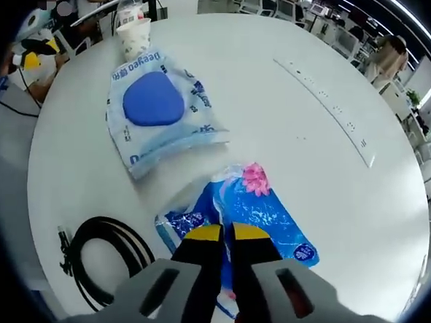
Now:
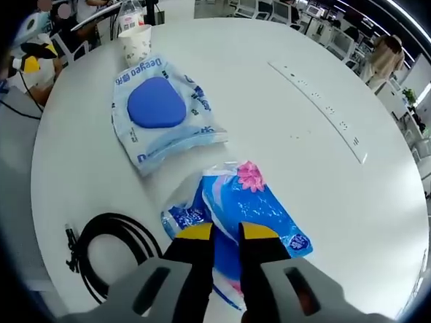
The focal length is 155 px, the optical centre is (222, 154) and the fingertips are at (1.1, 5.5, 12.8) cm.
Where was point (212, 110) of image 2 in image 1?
[213, 107]
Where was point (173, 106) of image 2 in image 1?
[170, 103]
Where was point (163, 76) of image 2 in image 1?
[162, 71]
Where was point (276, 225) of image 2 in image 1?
[279, 232]
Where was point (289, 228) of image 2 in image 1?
[295, 237]
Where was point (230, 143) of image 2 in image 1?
[231, 143]
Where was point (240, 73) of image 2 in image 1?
[243, 69]
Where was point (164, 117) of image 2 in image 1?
[161, 114]
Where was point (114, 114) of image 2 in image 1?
[109, 111]
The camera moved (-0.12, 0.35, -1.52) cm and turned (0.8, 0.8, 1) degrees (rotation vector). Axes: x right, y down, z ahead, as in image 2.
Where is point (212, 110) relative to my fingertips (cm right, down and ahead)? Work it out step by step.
Same point in image 1: (213, 107)
Lens distortion: small
With the camera's turn undone = (213, 107) rotated by (-0.8, -0.8, -1) degrees = (210, 109)
Disparity in x = 210 - 212 = -2 px, too small to triangulate
Depth ~ 20.1 cm
Right of the camera ~ -1.3 cm
Down from the camera ~ -5.9 cm
From the fingertips = (right, down, depth) - fingertips = (-1.3, -5.9, 20.1) - (1.1, 5.5, 12.8) = (-2.4, -11.4, 7.3) cm
Between the fingers? no
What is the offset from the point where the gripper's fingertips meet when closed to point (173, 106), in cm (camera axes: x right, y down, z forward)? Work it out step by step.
Same point in image 1: (170, 103)
Lens distortion: small
With the camera's turn undone = (170, 103) rotated by (-0.8, -0.8, -1) degrees = (167, 106)
Disparity in x = 167 - 173 = -6 px, too small to triangulate
Depth ~ 18.1 cm
Right of the camera ~ -6.2 cm
Down from the camera ~ -6.0 cm
From the fingertips = (right, down, depth) - fingertips = (-6.2, -6.0, 18.1) - (1.1, 5.5, 12.8) = (-7.3, -11.5, 5.3) cm
Between the fingers? no
